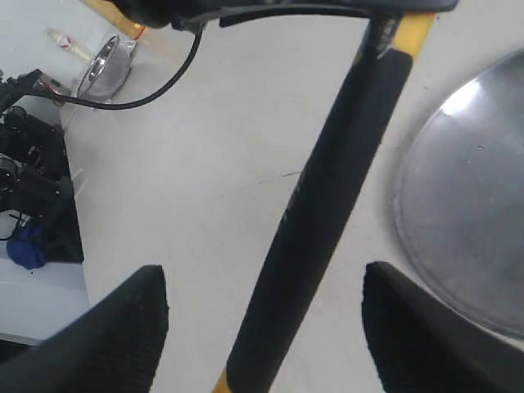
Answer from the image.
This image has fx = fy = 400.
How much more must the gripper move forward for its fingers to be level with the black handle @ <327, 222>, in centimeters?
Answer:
1.0 cm
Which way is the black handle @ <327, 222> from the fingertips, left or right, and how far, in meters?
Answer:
0.019 m right
